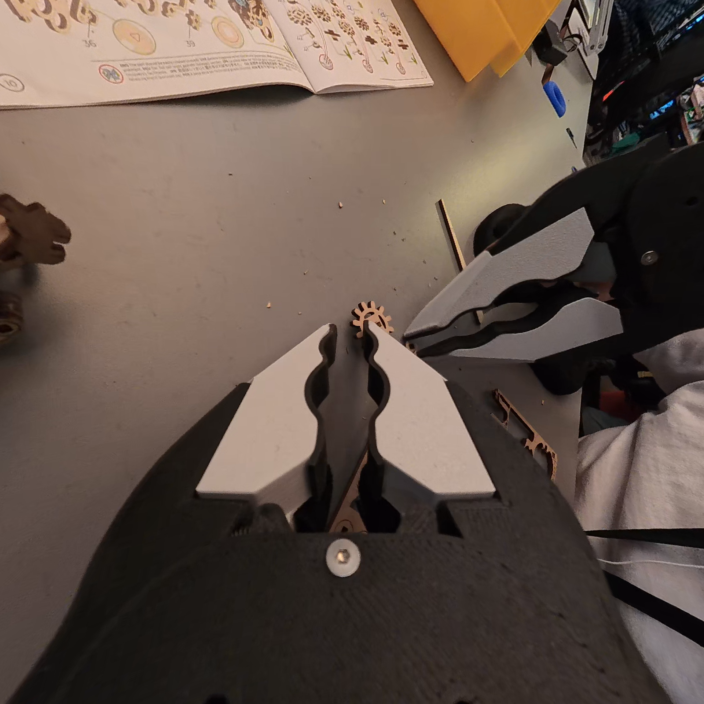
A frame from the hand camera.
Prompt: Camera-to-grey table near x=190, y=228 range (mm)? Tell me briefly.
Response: Maybe 127 mm.

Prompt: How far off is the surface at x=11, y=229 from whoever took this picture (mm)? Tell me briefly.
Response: Depth: 72 mm.

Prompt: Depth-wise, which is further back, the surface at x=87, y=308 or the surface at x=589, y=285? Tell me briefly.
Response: The surface at x=589, y=285 is deeper.

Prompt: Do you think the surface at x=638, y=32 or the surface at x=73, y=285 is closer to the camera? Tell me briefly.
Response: Looks like the surface at x=73, y=285.

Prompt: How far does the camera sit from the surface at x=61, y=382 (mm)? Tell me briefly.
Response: 95 mm from the camera.

